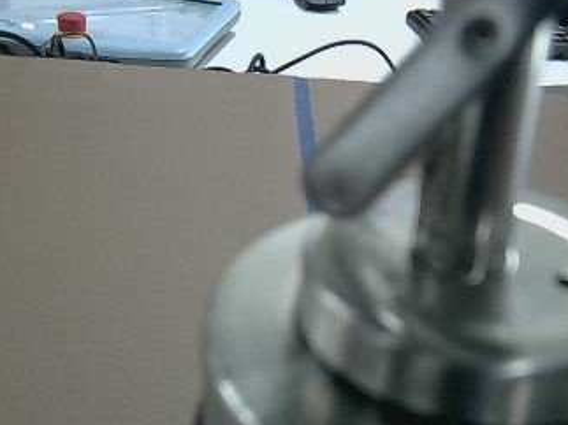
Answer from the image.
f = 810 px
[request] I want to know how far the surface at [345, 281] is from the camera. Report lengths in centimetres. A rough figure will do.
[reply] Roughly 13 centimeters.
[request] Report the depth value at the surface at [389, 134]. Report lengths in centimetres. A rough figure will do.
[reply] The depth is 12 centimeters.
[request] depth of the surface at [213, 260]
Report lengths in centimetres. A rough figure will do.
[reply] It's 38 centimeters away.
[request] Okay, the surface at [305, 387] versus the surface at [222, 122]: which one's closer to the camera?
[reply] Closer: the surface at [305, 387]
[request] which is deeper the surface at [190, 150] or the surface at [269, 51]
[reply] My answer is the surface at [269, 51].
